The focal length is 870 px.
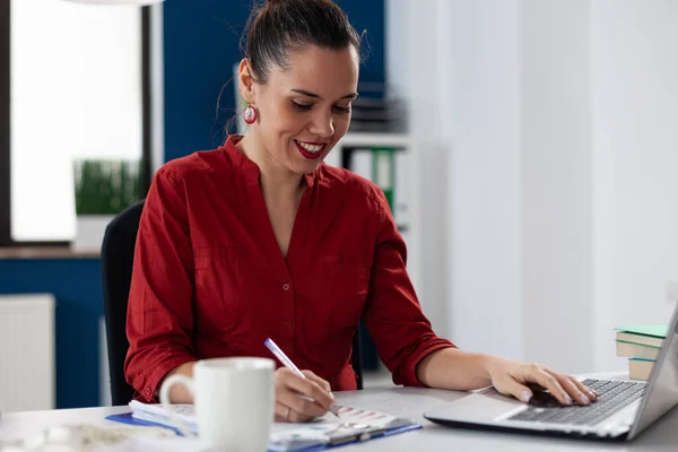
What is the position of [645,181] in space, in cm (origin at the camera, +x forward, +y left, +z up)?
(270, -95, 14)

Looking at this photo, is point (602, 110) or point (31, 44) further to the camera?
point (31, 44)

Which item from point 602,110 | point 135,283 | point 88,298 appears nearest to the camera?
point 135,283

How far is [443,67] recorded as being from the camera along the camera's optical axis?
11.3 ft

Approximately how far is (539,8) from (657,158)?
2.30 ft

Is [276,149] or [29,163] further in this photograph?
[29,163]

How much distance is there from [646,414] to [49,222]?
313 centimetres

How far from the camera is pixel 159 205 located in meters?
1.41

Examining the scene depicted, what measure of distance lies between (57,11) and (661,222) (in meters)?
2.55

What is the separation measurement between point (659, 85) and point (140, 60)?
216 centimetres

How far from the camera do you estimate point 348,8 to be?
147 inches

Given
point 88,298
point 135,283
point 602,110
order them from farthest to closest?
point 88,298, point 602,110, point 135,283

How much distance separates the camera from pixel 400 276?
1.56 meters

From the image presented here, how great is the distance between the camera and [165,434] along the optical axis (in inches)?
35.4

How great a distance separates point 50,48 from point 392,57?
1.45m

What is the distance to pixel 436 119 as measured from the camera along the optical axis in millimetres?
3453

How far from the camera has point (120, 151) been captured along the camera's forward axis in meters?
3.74

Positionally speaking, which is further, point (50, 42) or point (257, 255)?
point (50, 42)

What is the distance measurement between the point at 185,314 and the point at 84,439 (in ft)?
1.75

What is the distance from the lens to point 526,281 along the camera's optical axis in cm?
298

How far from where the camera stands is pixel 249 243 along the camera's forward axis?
1.44 meters

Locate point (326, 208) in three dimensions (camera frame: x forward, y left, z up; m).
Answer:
(1.54, 0.02, 0.03)

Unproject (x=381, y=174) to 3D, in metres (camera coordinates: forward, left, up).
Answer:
(3.34, -0.16, 0.20)
